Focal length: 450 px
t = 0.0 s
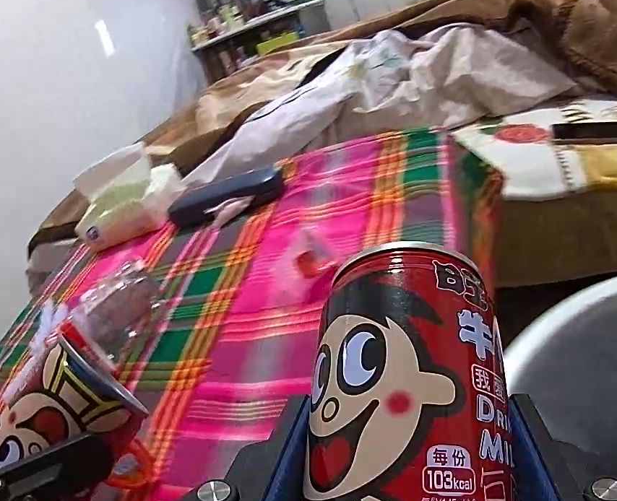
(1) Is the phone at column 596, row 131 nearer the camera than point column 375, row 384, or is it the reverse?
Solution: point column 375, row 384
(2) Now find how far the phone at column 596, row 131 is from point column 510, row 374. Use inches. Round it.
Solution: 23 inches
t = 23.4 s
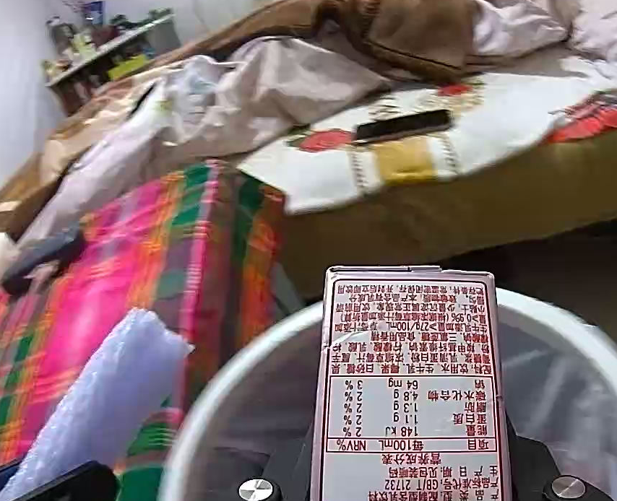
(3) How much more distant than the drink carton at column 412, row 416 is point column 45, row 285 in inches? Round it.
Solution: 15 inches
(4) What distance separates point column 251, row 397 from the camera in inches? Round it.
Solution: 10 inches
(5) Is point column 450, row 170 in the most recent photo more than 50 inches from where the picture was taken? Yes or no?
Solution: no
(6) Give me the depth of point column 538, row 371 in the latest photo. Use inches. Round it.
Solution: 8 inches
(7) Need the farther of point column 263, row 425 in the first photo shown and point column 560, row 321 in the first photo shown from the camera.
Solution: point column 263, row 425 in the first photo shown
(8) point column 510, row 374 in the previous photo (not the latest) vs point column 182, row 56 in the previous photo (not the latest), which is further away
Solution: point column 182, row 56 in the previous photo (not the latest)
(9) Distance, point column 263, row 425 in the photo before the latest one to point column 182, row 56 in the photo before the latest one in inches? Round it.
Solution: 100 inches
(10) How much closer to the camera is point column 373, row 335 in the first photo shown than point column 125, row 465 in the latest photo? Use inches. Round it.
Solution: 5 inches
